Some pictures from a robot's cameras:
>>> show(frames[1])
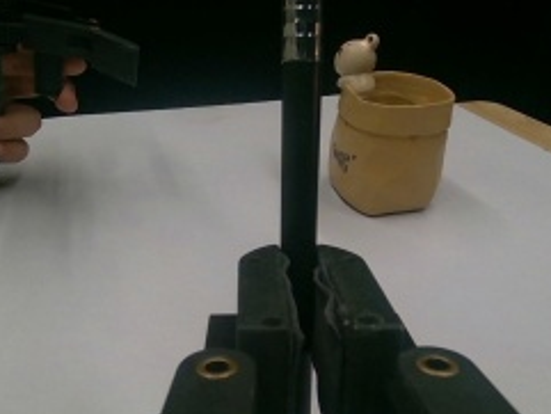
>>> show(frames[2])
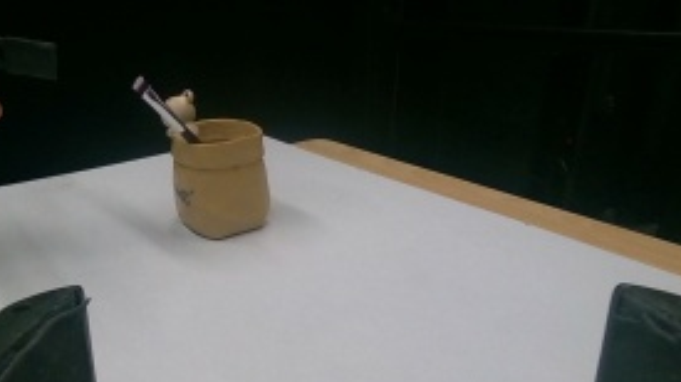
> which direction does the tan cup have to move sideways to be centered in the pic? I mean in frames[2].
right
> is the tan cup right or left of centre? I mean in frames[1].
right
